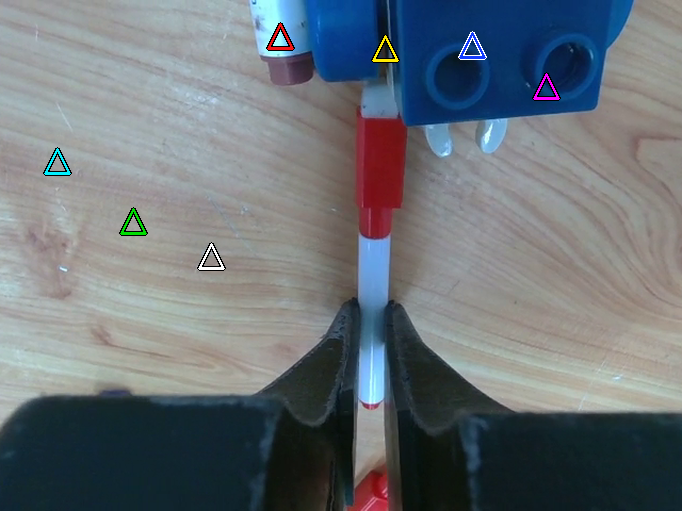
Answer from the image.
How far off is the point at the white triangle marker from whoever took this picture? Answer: 14.2 centimeters.
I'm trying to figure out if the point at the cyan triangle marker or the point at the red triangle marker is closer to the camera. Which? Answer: The point at the red triangle marker.
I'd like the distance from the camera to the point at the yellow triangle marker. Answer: 9.4 centimeters.
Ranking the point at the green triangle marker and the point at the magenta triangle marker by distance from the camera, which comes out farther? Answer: The point at the green triangle marker.
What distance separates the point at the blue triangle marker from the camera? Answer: 6.8 centimeters.
